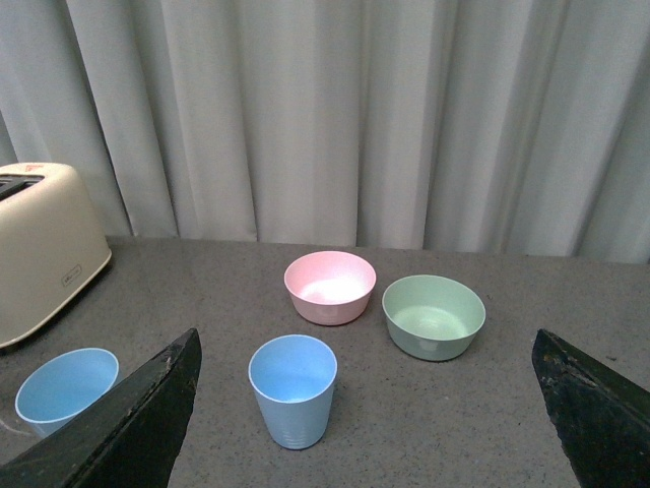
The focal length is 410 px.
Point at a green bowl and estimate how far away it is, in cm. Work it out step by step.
Position in the image: (434, 314)
Edges: (386, 318), (484, 318)
Size in the image = 484 - 386 = 98 px
True size: about 11.7 cm
Distance from the camera = focal length * true size / size in the image = 410 * 11.7 / 98 = 48.9 cm
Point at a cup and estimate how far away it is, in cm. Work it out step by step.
Position in the image: (291, 370)
Edges: (293, 334), (293, 448)
Size in the image = 448 - 334 = 114 px
True size: about 10.1 cm
Distance from the camera = focal length * true size / size in the image = 410 * 10.1 / 114 = 36.3 cm
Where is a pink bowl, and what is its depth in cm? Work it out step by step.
Position in the image: (330, 284)
Edges: (287, 288), (372, 288)
Size in the image = 372 - 287 = 85 px
True size: about 11.2 cm
Distance from the camera = focal length * true size / size in the image = 410 * 11.2 / 85 = 54.0 cm
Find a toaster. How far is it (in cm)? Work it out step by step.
Position in the image: (55, 248)
Edges: (55, 164), (55, 313)
Size in the image = 313 - 164 = 149 px
True size: about 20.5 cm
Distance from the camera = focal length * true size / size in the image = 410 * 20.5 / 149 = 56.4 cm
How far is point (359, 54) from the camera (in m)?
0.542
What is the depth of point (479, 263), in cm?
64.1
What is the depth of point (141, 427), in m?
0.073
